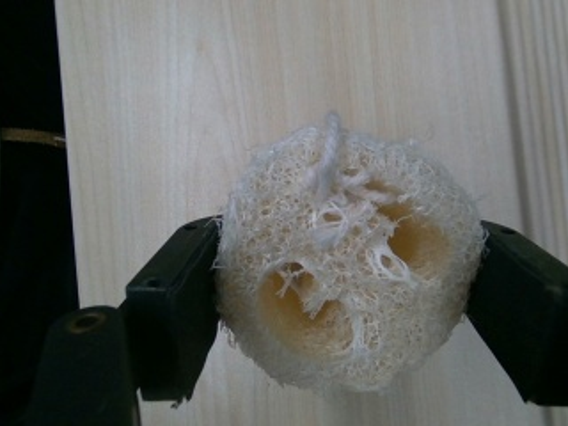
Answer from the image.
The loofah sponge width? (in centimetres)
About 5.1 centimeters.
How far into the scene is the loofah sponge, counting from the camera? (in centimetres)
About 6.9 centimeters.
